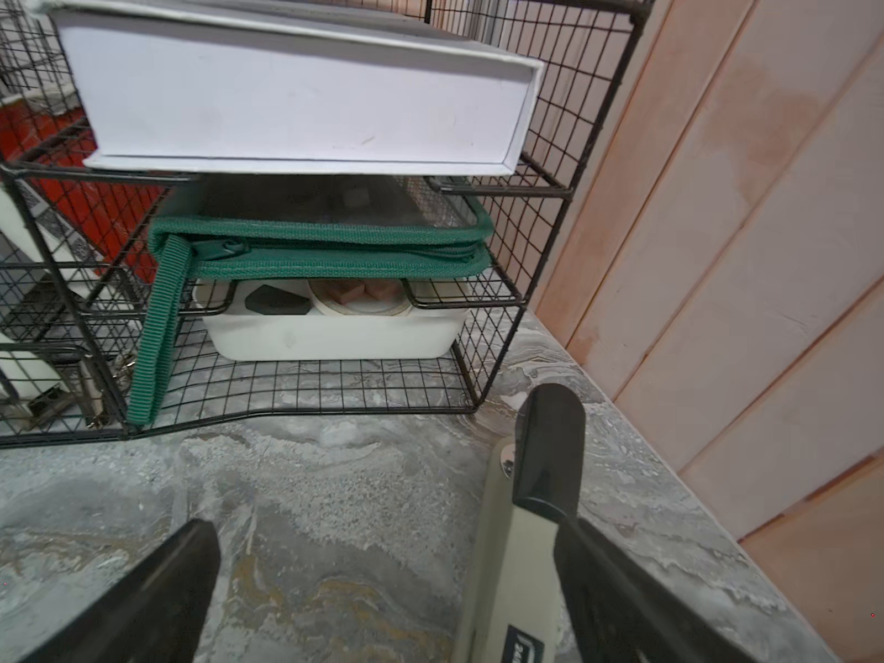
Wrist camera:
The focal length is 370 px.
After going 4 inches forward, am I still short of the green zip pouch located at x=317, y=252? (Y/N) Y.
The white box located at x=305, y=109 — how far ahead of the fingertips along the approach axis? Looks like 9.5 centimetres.
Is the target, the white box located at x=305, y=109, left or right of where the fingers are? Left, no doubt.
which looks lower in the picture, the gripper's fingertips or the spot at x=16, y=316 In the picture, the gripper's fingertips appear lower than the spot at x=16, y=316.
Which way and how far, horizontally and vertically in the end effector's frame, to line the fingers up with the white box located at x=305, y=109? To center the white box located at x=305, y=109 on the tool axis, the gripper moves 3.4 centimetres to the left and 9.4 centimetres up.
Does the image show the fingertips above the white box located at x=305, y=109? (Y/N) N.
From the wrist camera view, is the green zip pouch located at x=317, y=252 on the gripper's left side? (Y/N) Y.
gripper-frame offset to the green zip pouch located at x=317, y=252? Move 4.2 centimetres to the left, 3.3 centimetres up and 12.9 centimetres forward.
